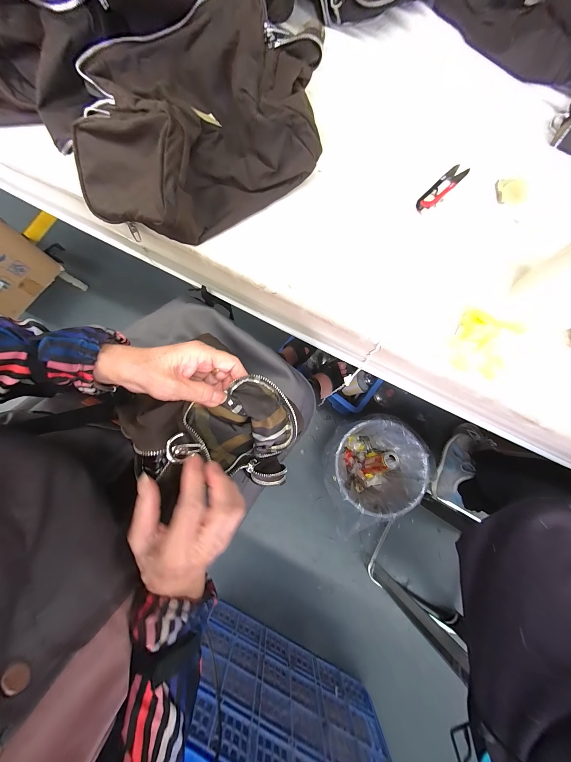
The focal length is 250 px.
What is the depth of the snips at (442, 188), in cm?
32.8
